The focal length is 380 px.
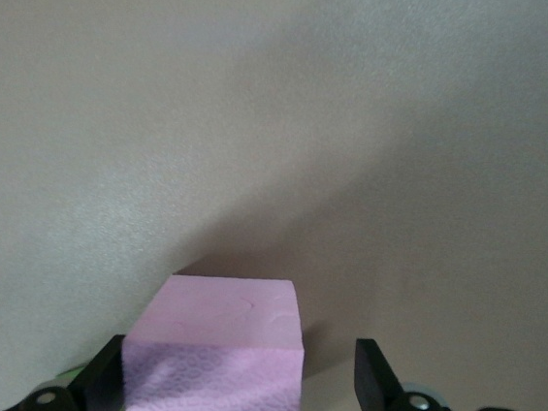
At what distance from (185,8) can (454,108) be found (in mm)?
124

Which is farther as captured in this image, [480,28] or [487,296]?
[487,296]

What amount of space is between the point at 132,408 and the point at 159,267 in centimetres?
7.0

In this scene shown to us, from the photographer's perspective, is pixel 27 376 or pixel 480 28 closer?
pixel 480 28

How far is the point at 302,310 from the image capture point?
0.19 m

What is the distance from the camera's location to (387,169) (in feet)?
0.57

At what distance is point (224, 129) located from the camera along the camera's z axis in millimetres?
170

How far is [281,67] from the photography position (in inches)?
6.50

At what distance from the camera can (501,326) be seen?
0.19 metres

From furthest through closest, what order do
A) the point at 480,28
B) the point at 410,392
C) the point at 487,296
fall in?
the point at 487,296, the point at 480,28, the point at 410,392

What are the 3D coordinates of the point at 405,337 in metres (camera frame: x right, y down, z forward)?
(0.066, 0.067, 0.188)

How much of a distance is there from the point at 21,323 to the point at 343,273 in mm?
168

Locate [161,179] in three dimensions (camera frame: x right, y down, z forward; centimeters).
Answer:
(-5.3, -1.2, 17.5)

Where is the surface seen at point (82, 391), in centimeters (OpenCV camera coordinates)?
(-5.8, 5.7, 11.2)

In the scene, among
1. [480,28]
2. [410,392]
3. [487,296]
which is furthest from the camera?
[487,296]

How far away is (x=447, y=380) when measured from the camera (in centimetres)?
19.2

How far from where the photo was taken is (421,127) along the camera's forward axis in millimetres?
169

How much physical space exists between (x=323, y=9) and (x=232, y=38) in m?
0.04

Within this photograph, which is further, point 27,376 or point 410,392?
point 27,376

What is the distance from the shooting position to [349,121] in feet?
0.55

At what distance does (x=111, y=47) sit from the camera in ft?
0.54

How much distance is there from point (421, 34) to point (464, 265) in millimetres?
107

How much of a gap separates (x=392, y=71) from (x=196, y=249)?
0.12m
